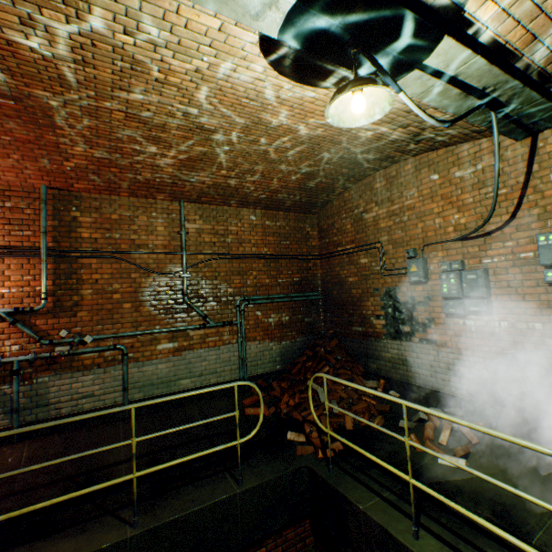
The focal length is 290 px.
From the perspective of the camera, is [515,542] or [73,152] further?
[73,152]

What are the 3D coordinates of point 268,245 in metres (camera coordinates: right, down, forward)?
(-0.17, -0.72, 6.91)

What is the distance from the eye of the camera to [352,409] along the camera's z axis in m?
5.30

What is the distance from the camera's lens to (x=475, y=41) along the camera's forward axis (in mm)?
2361

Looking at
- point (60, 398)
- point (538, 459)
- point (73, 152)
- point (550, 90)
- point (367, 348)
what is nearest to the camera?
point (550, 90)

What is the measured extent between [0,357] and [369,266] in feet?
21.4

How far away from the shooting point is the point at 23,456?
417 centimetres

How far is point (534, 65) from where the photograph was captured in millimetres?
2734

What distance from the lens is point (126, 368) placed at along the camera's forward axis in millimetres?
5158

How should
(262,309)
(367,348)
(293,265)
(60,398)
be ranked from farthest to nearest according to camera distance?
(293,265) > (262,309) > (367,348) > (60,398)

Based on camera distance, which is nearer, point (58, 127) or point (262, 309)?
point (58, 127)

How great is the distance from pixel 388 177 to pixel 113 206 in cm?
523

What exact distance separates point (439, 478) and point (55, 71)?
6132 mm

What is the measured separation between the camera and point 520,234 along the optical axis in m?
3.91

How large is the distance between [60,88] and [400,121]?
155 inches

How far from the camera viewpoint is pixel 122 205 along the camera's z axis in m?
5.41

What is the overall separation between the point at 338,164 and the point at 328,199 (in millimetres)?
1590

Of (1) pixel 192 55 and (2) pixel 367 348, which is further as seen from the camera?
(2) pixel 367 348

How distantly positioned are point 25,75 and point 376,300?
6.07 meters

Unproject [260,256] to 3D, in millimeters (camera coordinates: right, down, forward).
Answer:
(-360, -450, 6752)

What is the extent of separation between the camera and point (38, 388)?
4609 mm

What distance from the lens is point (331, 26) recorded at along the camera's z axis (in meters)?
2.00

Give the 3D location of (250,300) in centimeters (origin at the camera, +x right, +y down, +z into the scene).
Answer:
(-58, 55, 656)
